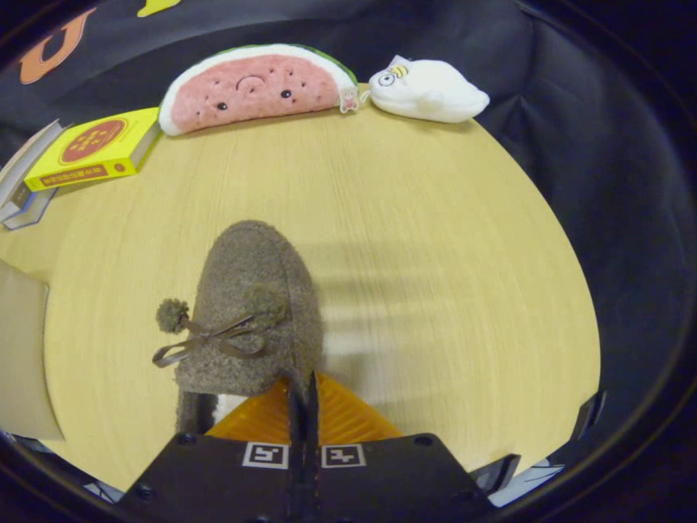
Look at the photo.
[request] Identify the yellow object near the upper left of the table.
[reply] It is a thick yellow book with a red circular design on its cover.
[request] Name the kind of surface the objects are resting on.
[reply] A light wood-grain tabletop.
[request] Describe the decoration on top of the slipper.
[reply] It has a thin brown bow with fuzzy pom-poms.
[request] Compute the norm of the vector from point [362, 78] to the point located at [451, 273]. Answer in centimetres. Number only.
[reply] 62.7
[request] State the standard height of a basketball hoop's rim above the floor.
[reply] A standard basketball rim is 10 feet, or about 3.05 meters, above the floor.
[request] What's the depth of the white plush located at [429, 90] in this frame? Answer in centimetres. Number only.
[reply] 28.4
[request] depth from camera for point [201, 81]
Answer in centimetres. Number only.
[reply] 22.7
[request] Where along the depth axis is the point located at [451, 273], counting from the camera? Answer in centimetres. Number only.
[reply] 23.6
